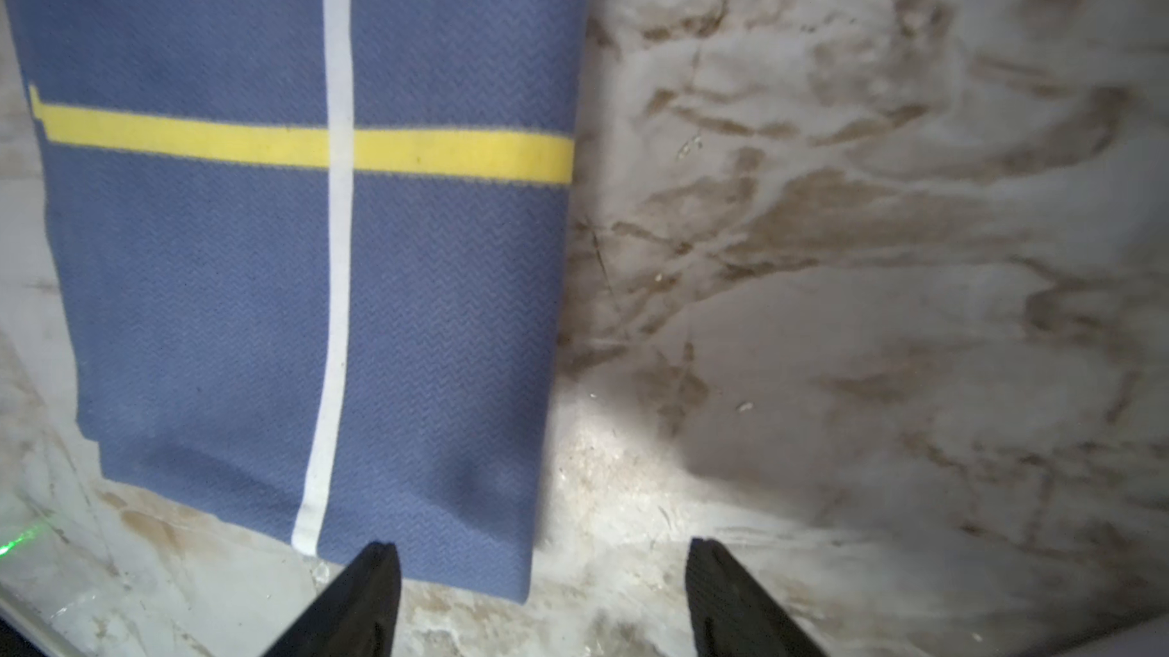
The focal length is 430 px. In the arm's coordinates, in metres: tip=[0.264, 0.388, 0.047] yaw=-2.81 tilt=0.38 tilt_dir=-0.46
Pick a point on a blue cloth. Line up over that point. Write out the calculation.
Blue cloth: at (159, 24)
Where the gripper would land: (575, 491)
Gap right in the picture ~ -0.102 m
Gap up in the picture ~ 0.113 m
Picture right, in the arm's axes = (cos(yaw), sin(yaw)) = (cos(-2.81), sin(-2.81)) = (-0.946, -0.326)
Picture up, in the arm's axes = (-sin(yaw), cos(yaw)) = (0.326, -0.946)
Move = gap right * picture right + gap up * picture up = -0.102 * (-0.946, -0.326) + 0.113 * (0.326, -0.946) = (0.133, -0.074) m
New position = tip + move = (0.264, 0.388) + (0.133, -0.074) = (0.397, 0.314) m
Length of the move = sqrt(0.133**2 + (-0.074)**2) = 0.152 m
Lined up already (within 0.02 m)? 0.152 >= 0.02, so no
